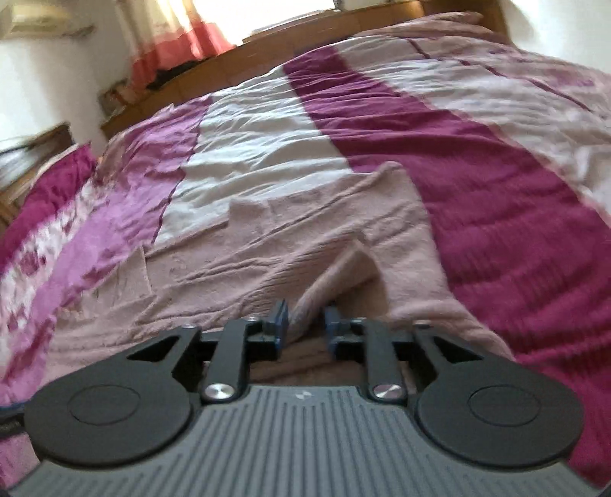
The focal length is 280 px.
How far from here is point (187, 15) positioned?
5.578 feet

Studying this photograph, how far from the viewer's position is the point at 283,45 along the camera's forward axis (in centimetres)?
184.3

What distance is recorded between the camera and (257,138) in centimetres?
54.8

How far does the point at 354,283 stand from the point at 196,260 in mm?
188

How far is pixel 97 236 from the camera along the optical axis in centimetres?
50.8

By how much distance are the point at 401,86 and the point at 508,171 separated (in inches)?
14.39

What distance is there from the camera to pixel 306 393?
56 mm

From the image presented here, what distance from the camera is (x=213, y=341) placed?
0.273 ft

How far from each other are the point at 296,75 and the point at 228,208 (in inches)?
26.43

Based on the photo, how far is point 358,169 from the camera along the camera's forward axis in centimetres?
31.4

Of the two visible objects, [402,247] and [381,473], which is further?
[402,247]

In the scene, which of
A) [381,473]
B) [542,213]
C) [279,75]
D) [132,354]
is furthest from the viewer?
[279,75]

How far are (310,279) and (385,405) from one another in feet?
0.476

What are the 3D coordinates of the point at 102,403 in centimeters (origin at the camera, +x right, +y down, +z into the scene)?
(-4.4, 3.6, 4.3)

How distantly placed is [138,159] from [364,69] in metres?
0.744

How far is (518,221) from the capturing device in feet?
0.578

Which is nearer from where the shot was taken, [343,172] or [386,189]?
[386,189]

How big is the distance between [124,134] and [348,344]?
1.291 m

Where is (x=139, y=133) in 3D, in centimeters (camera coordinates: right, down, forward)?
(-67.0, -42.8, 96.0)

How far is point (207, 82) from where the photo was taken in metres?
1.900

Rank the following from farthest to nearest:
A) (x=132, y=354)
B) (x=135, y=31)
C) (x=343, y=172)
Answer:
(x=135, y=31), (x=343, y=172), (x=132, y=354)

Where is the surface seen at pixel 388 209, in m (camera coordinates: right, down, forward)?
(0.067, -0.024, 0.224)

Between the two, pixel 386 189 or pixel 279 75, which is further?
pixel 279 75
